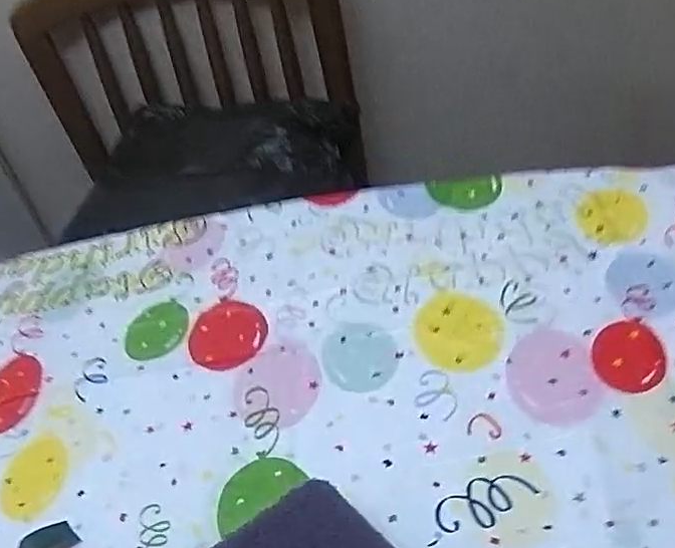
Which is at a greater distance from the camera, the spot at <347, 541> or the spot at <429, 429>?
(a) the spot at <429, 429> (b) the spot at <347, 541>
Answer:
(a)
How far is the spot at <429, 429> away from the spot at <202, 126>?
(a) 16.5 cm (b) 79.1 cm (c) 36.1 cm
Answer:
(b)
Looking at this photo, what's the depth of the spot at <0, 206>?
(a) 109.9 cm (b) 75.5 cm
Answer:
(a)
